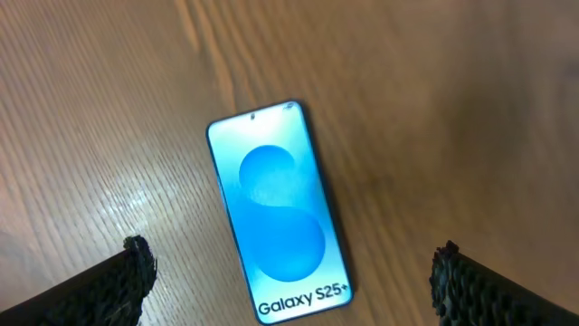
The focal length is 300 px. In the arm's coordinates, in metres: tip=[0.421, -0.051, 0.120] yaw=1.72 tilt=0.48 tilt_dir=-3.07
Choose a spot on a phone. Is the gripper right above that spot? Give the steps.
Phone: at (278, 209)
Spot straight below the gripper: (283, 212)
Error right in the image ≈ -0.004 m
Error up in the image ≈ 0.003 m
Image right, in the arm's axes = (cos(yaw), sin(yaw)) = (cos(1.72), sin(1.72)) = (-0.149, 0.989)
Image up, in the arm's axes = (-sin(yaw), cos(yaw)) = (-0.989, -0.149)
Move = error right × image right + error up × image up = -0.004 × (-0.149, 0.989) + 0.003 × (-0.989, -0.149) = (-0.002, -0.004) m
New position = tip + move = (0.421, -0.051) + (-0.002, -0.004) = (0.419, -0.055) m
Distance to move = √((-0.002)² + (-0.004)²) = 0.004 m
Lined up (within 0.02 m)? 0.004 < 0.02, so yes
